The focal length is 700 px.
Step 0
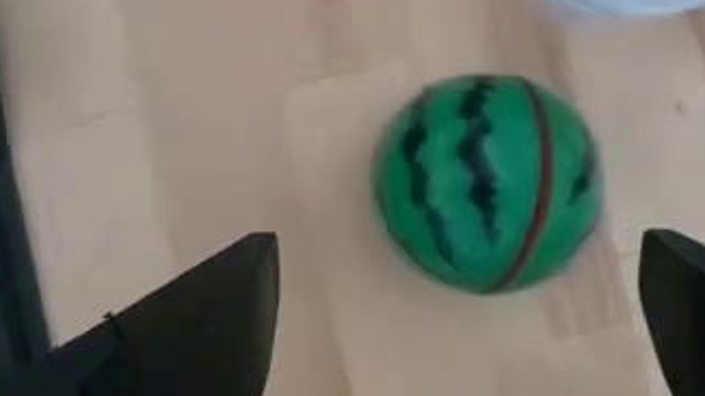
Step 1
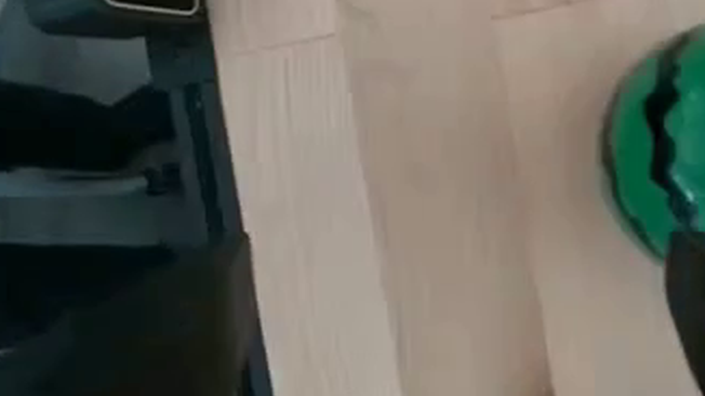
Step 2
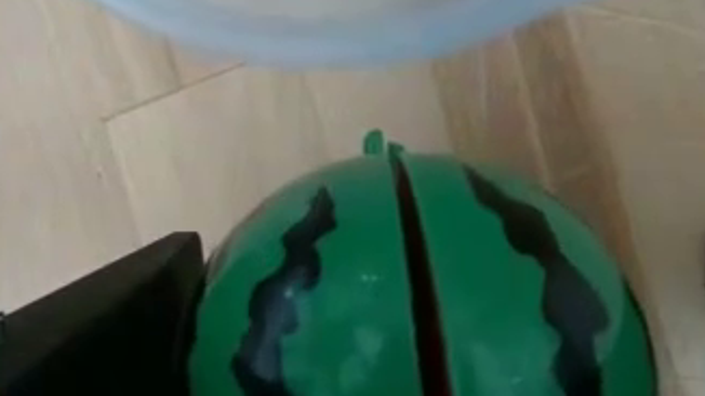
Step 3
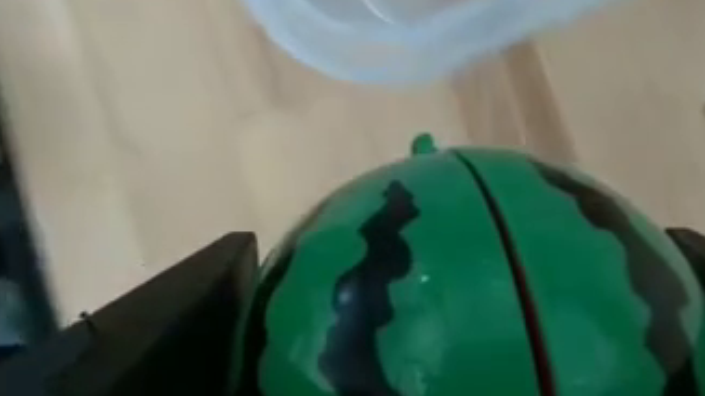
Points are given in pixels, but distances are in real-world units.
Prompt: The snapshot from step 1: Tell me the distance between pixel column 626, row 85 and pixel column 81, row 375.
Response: 0.129 metres.

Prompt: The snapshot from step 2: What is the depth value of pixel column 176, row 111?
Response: 0.138 metres.

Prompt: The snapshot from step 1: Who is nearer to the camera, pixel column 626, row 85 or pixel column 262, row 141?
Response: Pixel column 626, row 85.

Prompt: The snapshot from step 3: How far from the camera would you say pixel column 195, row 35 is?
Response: 0.211 metres.

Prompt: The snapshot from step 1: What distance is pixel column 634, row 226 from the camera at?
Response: 0.150 metres.

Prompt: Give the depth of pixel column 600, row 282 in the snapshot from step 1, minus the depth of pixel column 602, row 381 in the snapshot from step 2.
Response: 0.121 metres.

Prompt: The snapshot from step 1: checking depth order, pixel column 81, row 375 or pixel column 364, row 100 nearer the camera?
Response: Pixel column 81, row 375.

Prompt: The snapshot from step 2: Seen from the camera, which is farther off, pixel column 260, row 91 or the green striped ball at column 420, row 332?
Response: Pixel column 260, row 91.

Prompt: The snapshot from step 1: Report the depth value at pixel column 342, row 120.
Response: 0.216 metres.

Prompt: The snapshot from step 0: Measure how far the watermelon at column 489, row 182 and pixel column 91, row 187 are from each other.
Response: 0.136 metres.

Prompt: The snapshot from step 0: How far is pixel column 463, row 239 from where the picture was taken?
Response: 0.171 metres.

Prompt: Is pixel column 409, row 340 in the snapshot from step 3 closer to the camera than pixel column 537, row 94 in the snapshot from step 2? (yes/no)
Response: Yes.

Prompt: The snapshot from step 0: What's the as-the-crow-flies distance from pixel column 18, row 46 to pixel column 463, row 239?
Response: 0.164 metres.

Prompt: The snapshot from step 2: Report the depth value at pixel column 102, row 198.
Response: 0.149 metres.

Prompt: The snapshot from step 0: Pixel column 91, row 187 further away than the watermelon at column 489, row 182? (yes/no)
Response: Yes.

